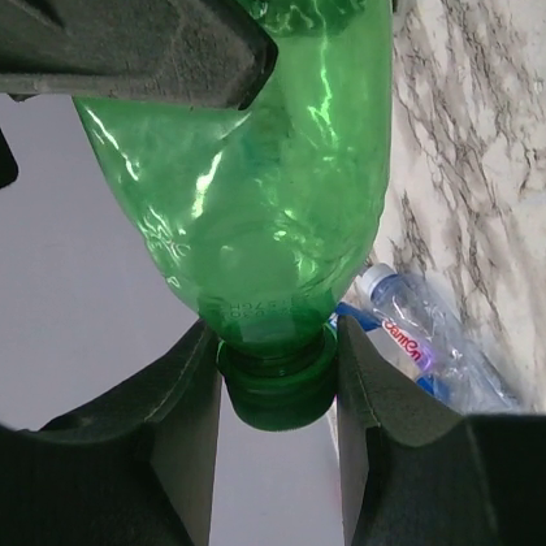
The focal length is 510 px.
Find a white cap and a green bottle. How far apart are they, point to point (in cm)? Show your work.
White cap: at (380, 272), depth ~ 44.6 cm
Green bottle: at (255, 203), depth ~ 9.5 cm
Difference across the image ~ 7.8 cm
Depth difference = 44.6 - 9.5 = 35.1 cm
Straight-line distance = sqrt(difference across the image**2 + depth difference**2) = sqrt(7.8**2 + 35.1**2) = 36.0 cm
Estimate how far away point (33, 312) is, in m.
0.661
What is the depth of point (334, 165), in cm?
9.7
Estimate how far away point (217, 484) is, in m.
0.724
